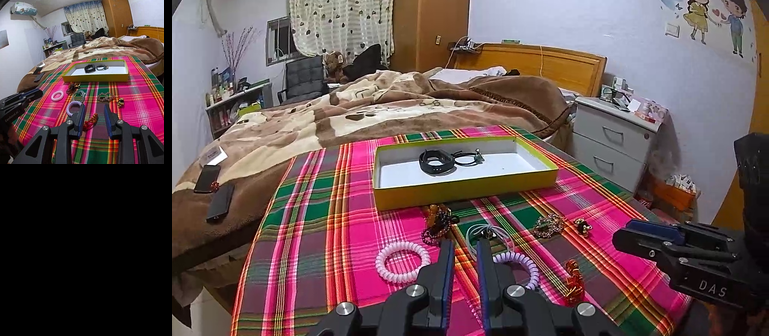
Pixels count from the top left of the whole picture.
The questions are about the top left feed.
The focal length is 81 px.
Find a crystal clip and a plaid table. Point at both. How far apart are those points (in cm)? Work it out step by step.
Crystal clip: at (105, 96), depth ~ 23.9 cm
Plaid table: at (147, 103), depth ~ 18.8 cm
Difference across the image ~ 11.7 cm
Depth difference = 23.9 - 18.8 = 5.1 cm
Straight-line distance = sqrt(difference across the image**2 + depth difference**2) = sqrt(11.7**2 + 5.1**2) = 12.8 cm
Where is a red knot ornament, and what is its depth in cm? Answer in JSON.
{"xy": [92, 121], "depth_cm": 17.9}
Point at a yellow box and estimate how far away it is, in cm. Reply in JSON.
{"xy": [94, 78], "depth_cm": 30.7}
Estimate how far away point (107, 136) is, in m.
0.146
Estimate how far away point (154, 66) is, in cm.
60.0
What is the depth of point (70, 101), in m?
0.250
